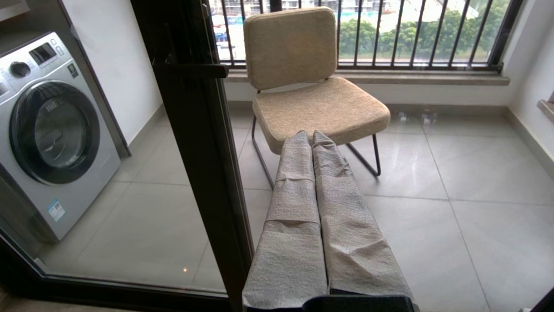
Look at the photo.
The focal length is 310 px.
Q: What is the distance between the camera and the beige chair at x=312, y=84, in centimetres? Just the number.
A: 177.2
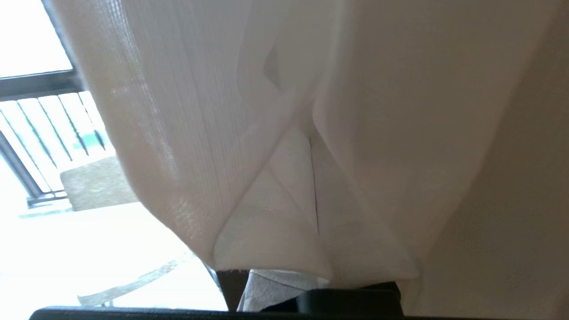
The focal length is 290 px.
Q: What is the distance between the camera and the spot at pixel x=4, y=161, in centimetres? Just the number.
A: 183.5
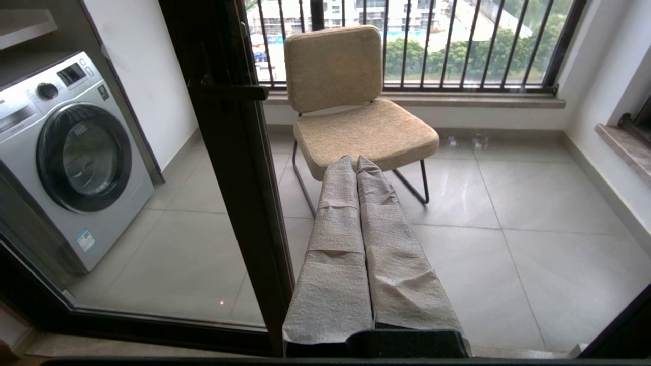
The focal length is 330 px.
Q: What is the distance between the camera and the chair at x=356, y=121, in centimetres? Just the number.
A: 163.3
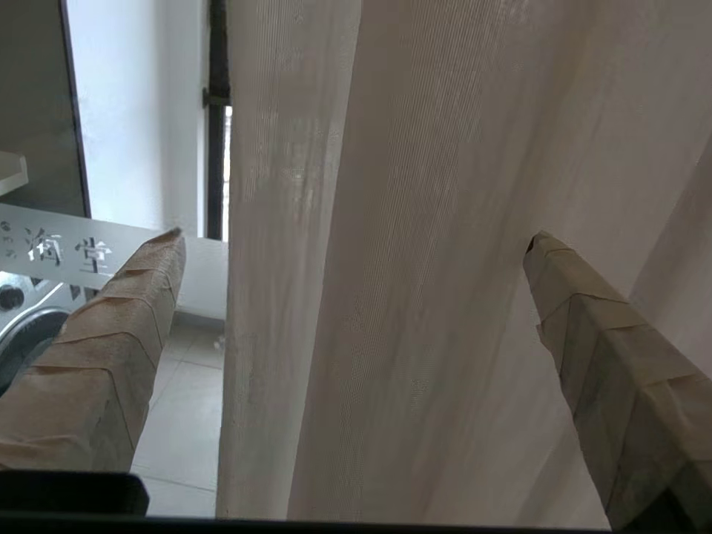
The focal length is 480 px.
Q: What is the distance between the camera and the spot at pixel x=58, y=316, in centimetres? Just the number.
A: 118.8
